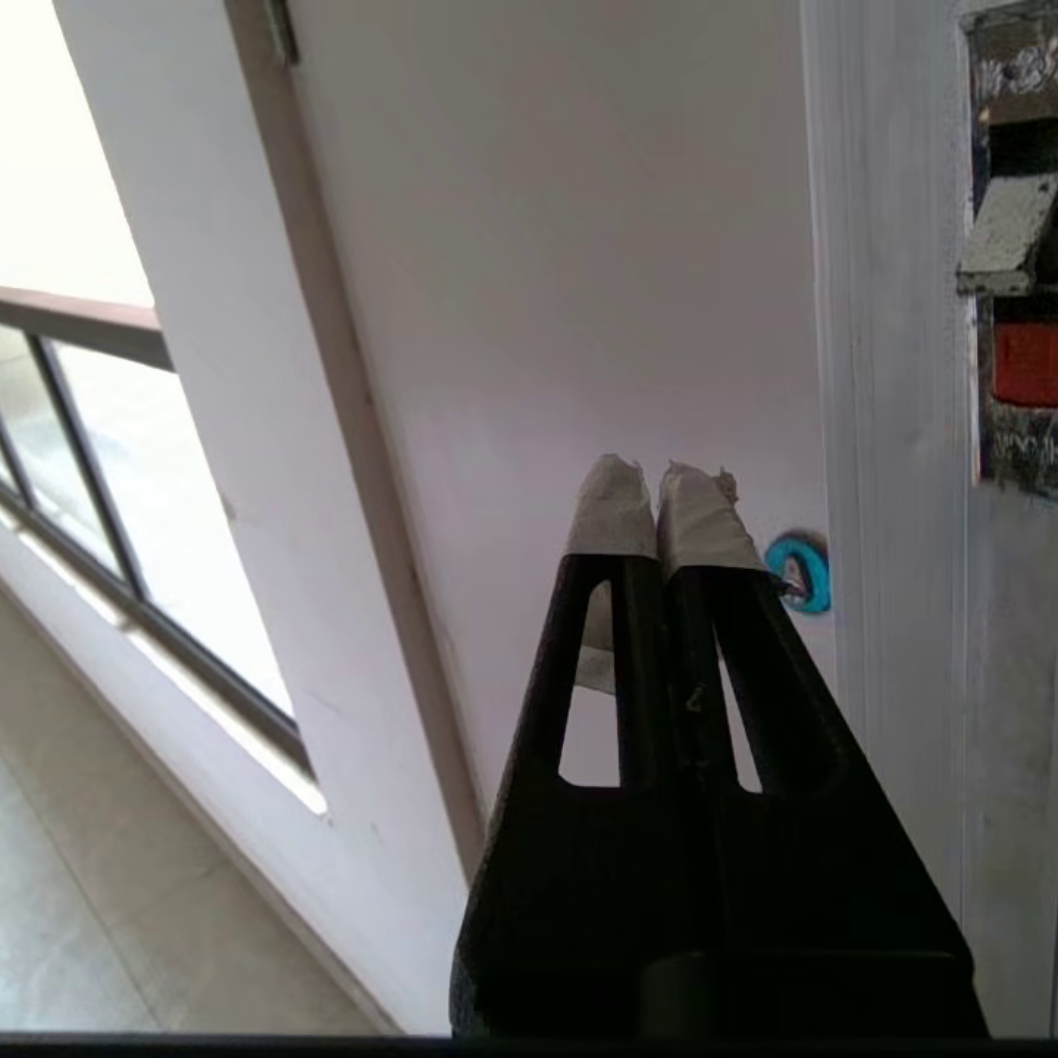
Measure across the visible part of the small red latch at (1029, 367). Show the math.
True span: about 1.5 cm
Endpoints: (1029, 322), (1029, 407)
Apparent span = 407 - 322 = 85 px
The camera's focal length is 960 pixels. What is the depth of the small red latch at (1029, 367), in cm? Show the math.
Depth = focal length * true span / apparent span = 960 * 1.5 / 85 = 16.9 cm
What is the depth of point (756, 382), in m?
0.50
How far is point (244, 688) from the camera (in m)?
1.72
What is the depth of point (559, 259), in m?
0.58
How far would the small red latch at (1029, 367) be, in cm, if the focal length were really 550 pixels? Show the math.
Depth = focal length * true span / apparent span = 550 * 1.5 / 85 = 9.7 cm
